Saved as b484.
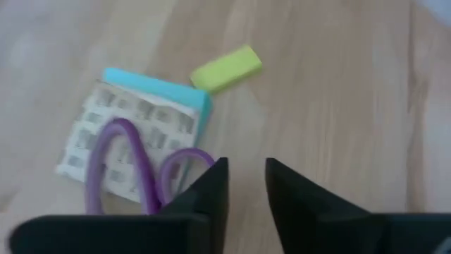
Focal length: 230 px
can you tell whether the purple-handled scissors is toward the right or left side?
left
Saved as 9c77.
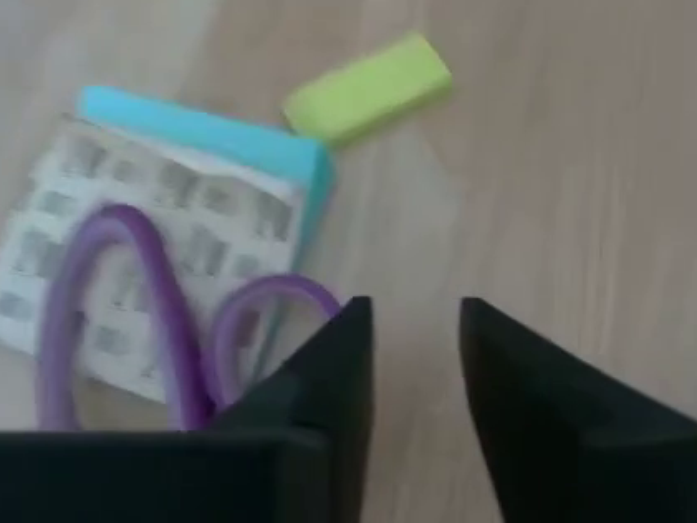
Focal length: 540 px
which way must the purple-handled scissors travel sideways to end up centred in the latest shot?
right
